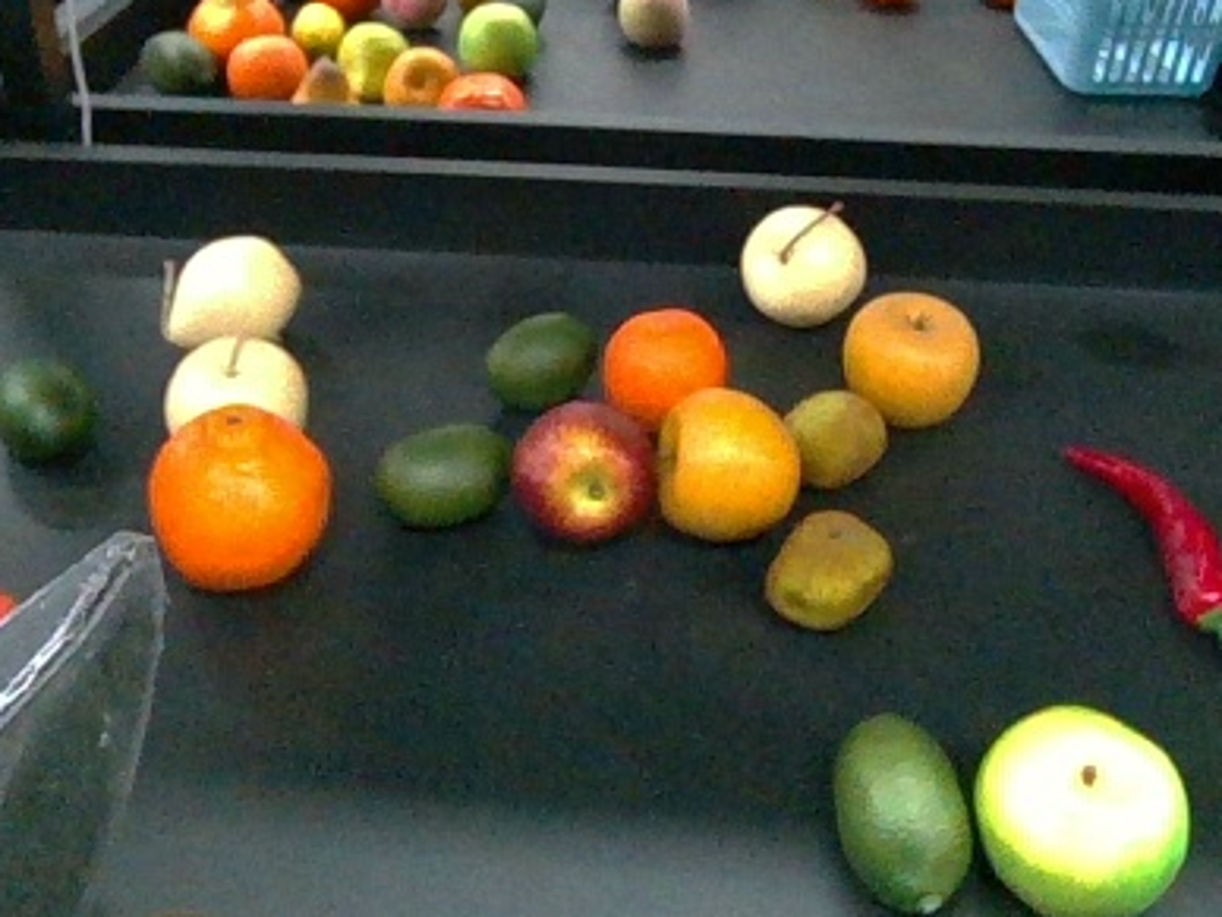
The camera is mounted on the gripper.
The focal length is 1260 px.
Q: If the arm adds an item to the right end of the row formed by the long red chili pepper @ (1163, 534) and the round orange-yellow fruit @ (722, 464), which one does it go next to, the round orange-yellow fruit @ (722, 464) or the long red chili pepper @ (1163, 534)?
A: the long red chili pepper
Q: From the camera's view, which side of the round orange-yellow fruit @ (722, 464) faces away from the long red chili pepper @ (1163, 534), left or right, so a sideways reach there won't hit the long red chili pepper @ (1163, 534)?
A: left
